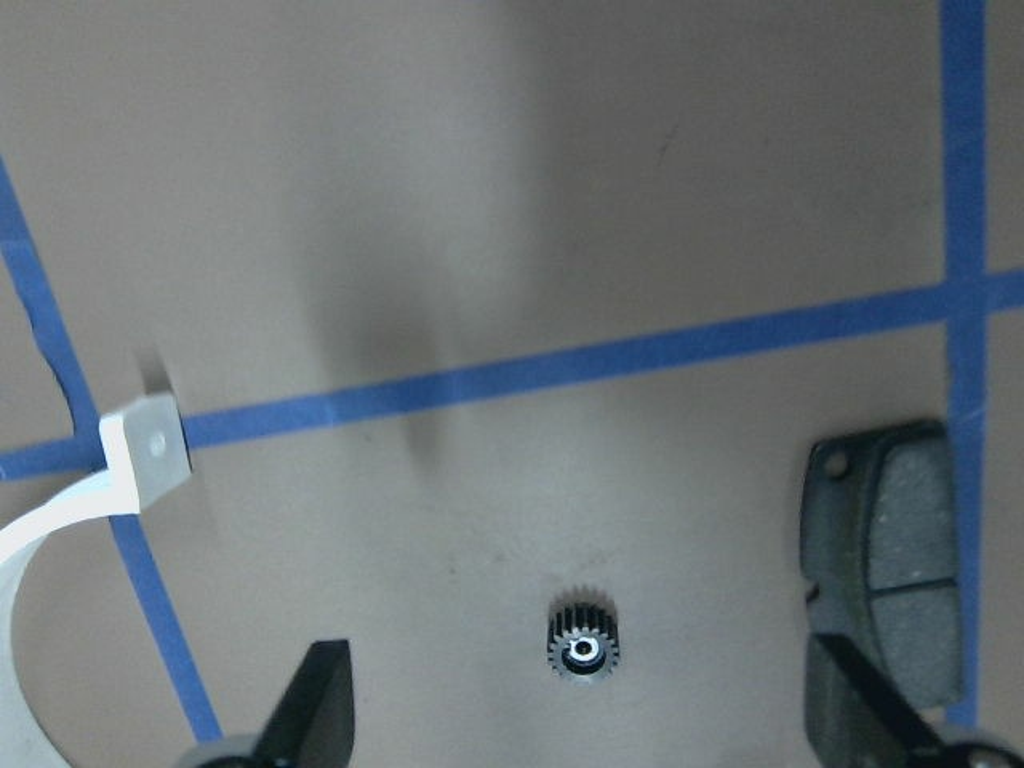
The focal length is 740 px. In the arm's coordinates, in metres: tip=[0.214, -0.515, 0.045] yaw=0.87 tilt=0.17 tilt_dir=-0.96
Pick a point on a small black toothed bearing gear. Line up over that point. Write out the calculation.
Small black toothed bearing gear: at (581, 628)
Spot straight below the gripper: (568, 527)
Gap right in the picture: about 0.003 m
Gap up in the picture: about -0.029 m
Picture right, in the arm's axes = (cos(yaw), sin(yaw)) = (cos(0.87), sin(0.87)) = (0.645, 0.764)
Picture up, in the arm's axes = (-sin(yaw), cos(yaw)) = (-0.764, 0.645)
Move = gap right * picture right + gap up * picture up = 0.003 * (0.645, 0.764) + (-0.029) * (-0.764, 0.645) = (0.024, -0.016) m
Goal = tip + move = (0.214, -0.515) + (0.024, -0.016) = (0.238, -0.531) m
Distance to move = sqrt(0.024^2 + (-0.016)^2) = 0.029 m
Lined up before the move (within 0.02 m)? 0.029 >= 0.02, so no
